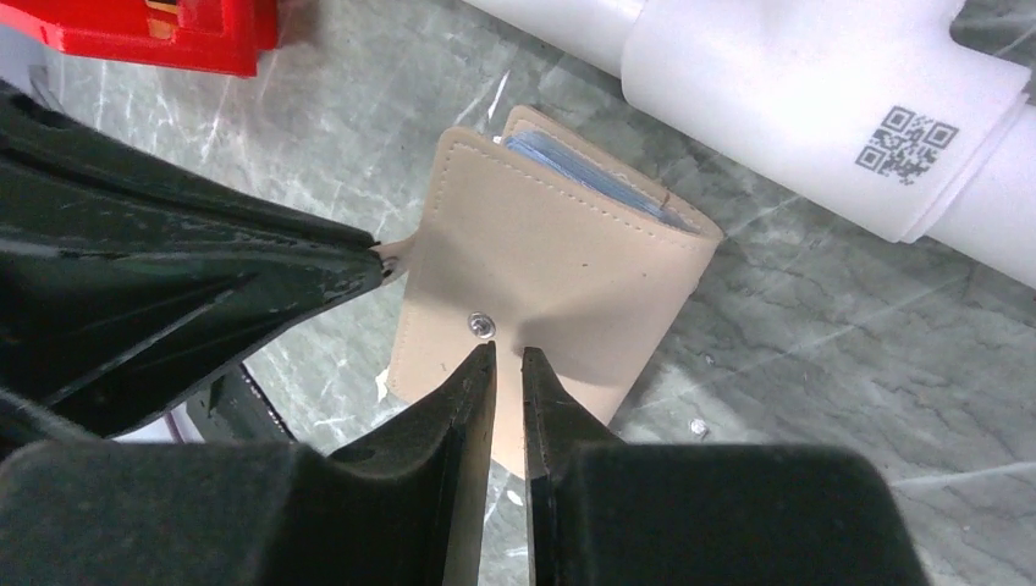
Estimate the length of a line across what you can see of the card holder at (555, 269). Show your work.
Actual span ~ 7.5 cm
Edges: (420, 222), (643, 365)
Apparent span = sqrt((643 - 420)**2 + (365 - 222)**2) = 265 px
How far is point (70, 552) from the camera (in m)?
0.029
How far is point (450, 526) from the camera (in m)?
0.068
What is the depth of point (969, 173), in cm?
8.5
